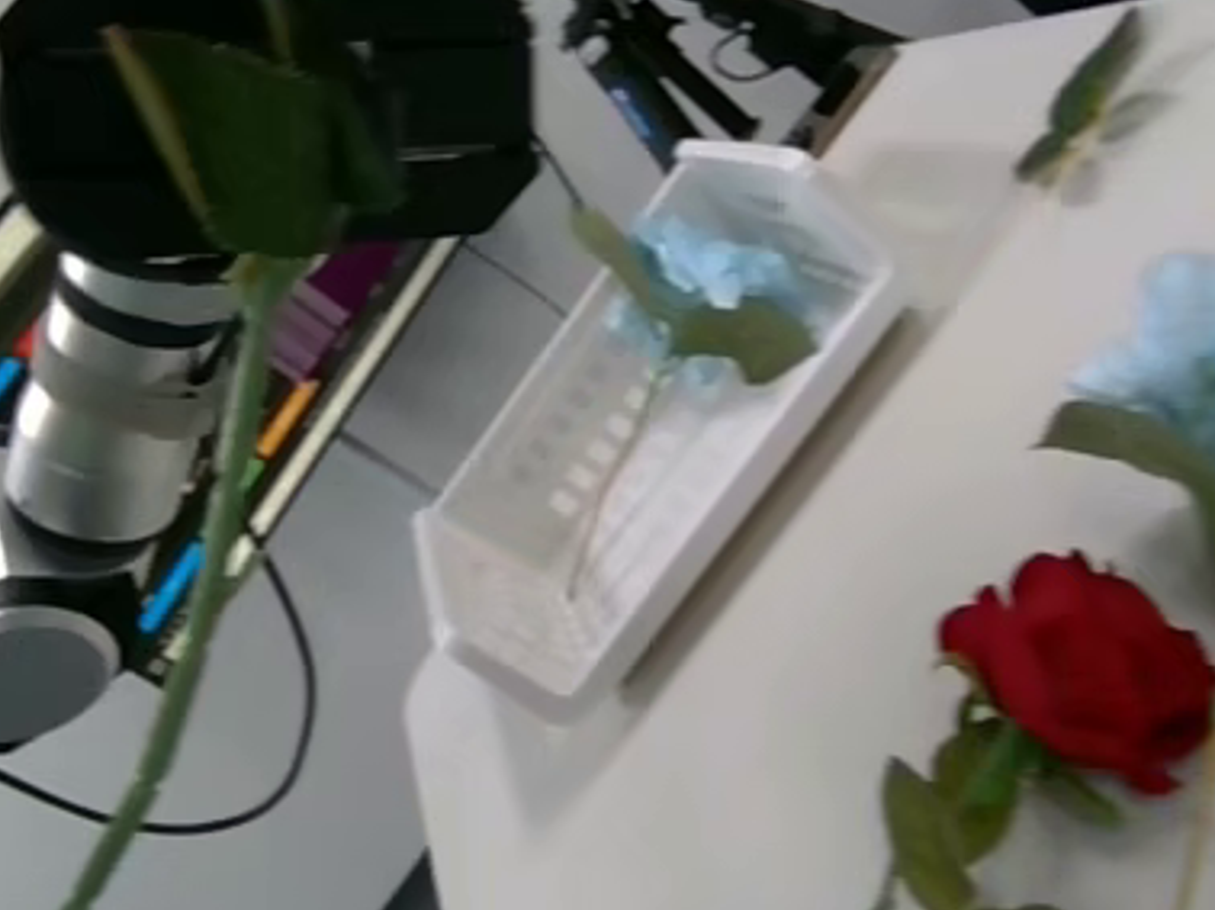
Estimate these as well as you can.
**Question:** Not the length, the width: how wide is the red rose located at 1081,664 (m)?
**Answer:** 0.075 m.

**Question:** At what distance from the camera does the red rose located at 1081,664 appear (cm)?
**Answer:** 41.0 cm.

